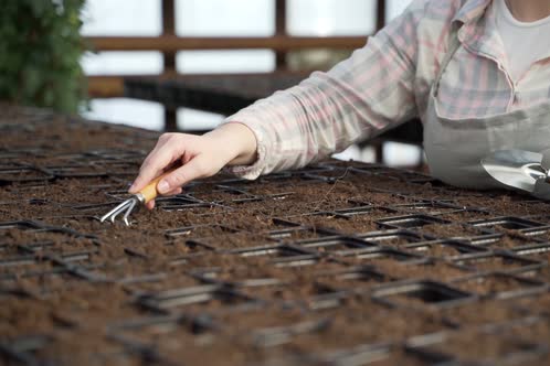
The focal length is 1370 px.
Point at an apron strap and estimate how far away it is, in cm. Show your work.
Location: (448, 54)
Endpoints: (434, 93), (458, 22)
Size in the image = sqrt((458 - 434)^2 + (93 - 22)^2) = 75 px
Physical size ≈ 11.4 cm
Depth = focal length * physical size / size in the image = 1370 * 11.4 / 75 = 208.2 cm
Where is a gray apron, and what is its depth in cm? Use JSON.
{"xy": [529, 131], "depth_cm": 191.7}
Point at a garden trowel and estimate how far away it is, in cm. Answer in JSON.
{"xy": [533, 172], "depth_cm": 186.1}
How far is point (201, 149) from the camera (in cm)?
188.1
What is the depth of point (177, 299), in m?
1.39
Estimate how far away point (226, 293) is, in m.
1.41
